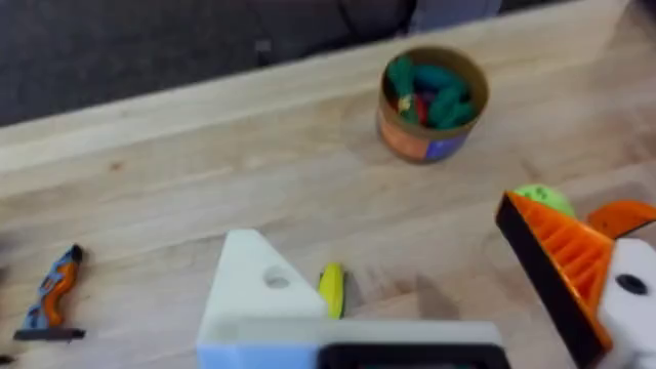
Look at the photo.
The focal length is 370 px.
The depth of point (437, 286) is 47.2 cm.
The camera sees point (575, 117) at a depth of 56.6 cm.
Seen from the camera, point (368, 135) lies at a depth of 57.3 cm.
